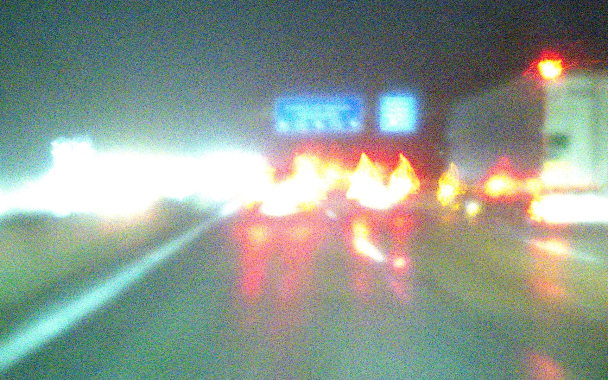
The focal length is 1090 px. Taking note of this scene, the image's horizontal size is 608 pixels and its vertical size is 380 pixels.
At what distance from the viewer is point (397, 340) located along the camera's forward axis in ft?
33.3

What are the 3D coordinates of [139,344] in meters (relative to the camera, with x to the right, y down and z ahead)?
(-1.42, 1.38, 9.49)

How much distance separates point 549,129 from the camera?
2529cm

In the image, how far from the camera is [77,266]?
52.5 ft

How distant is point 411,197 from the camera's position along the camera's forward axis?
39.6 m

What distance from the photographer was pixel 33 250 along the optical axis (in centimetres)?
1437

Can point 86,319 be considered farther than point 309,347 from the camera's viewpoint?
Yes

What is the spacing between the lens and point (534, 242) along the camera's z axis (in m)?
25.0

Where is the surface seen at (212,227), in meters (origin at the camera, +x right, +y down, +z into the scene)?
(-2.46, 1.13, 29.83)

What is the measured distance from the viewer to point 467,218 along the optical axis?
117 ft

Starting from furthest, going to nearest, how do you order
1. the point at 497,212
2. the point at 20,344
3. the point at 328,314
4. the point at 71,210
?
the point at 497,212 → the point at 71,210 → the point at 328,314 → the point at 20,344

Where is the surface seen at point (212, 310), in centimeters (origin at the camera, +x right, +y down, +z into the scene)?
(-98, 135, 1186)

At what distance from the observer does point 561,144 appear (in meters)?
24.9

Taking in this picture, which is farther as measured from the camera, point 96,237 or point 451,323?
point 96,237

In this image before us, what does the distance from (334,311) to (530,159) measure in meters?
14.2

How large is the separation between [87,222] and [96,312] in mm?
6286

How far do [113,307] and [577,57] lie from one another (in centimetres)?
1570

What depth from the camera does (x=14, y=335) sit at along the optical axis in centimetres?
1011

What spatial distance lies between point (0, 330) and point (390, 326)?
3813mm

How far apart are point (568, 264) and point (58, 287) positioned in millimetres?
14464

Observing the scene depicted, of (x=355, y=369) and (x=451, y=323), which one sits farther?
(x=451, y=323)

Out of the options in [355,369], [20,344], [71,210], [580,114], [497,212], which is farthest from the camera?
[497,212]

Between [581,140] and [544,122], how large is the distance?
0.94m
